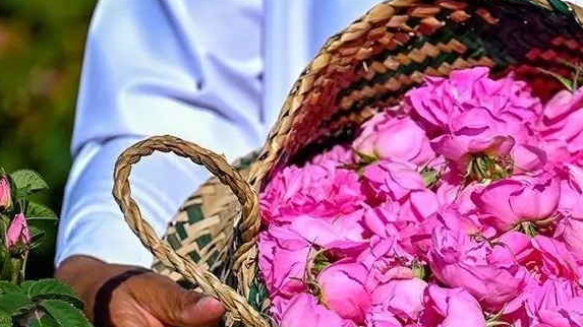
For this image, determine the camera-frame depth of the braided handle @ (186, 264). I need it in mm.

I'd estimate 1382 mm.

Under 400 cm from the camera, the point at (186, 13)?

Yes

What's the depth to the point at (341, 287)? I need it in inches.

Its depth is about 56.4 in.

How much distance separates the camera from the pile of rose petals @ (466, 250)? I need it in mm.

Looks like 1425 mm.

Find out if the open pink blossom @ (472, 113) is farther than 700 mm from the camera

Yes

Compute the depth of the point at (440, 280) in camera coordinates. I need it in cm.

Approximately 144.6 cm.

